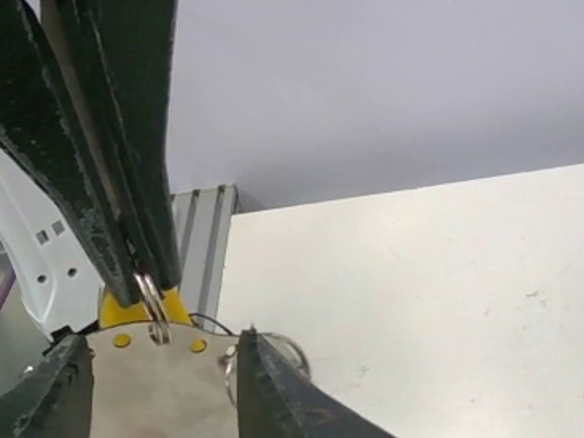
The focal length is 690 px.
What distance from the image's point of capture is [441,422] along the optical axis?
483 mm

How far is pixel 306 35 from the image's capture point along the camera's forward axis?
2.184 feet

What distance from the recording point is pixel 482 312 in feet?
1.822

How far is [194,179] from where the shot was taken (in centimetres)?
76.9

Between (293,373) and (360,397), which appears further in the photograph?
(360,397)

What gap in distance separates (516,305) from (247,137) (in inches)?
12.58

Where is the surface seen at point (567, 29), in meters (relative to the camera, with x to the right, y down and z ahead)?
(0.235, -0.164, 0.663)

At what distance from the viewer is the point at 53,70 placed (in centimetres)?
10.7

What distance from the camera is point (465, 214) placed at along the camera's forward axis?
65.3 cm

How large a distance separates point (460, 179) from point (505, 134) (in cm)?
6.1

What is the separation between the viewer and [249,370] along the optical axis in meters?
0.124

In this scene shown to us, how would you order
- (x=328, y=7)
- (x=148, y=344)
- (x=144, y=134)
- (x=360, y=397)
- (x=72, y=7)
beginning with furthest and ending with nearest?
(x=328, y=7), (x=360, y=397), (x=148, y=344), (x=144, y=134), (x=72, y=7)

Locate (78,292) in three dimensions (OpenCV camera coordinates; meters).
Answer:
(-0.134, 0.046, 0.414)

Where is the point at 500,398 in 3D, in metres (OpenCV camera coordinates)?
(0.139, 0.123, 0.490)

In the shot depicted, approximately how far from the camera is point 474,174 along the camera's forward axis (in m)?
0.752

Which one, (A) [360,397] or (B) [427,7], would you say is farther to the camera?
(B) [427,7]

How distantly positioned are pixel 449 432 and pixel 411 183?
0.337 metres

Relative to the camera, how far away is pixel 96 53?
0.107m

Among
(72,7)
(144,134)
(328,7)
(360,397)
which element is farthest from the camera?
(328,7)

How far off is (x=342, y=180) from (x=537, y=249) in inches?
9.02

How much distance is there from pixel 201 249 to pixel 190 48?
196 millimetres

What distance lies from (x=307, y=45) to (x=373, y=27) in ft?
0.198

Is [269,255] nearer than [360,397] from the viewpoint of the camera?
No
